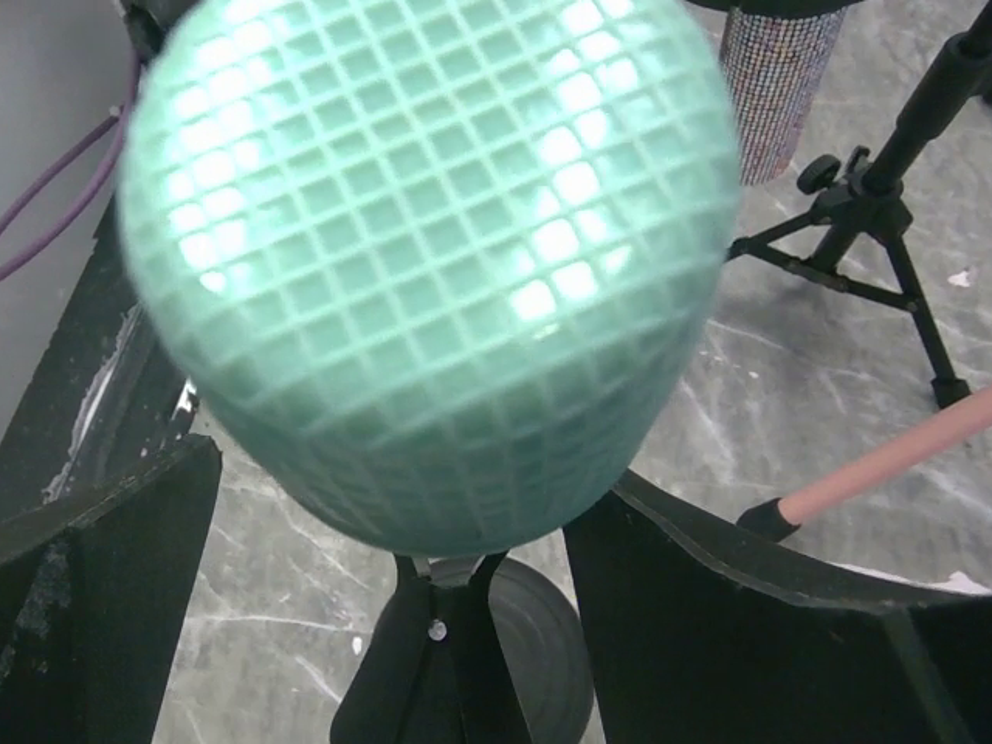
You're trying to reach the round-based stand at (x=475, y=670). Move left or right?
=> right
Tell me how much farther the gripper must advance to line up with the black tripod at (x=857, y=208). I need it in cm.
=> 18.8 cm
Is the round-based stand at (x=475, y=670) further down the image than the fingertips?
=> yes
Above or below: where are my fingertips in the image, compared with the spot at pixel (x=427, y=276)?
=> below
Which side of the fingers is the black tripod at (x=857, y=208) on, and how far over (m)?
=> 0.224 m to the right
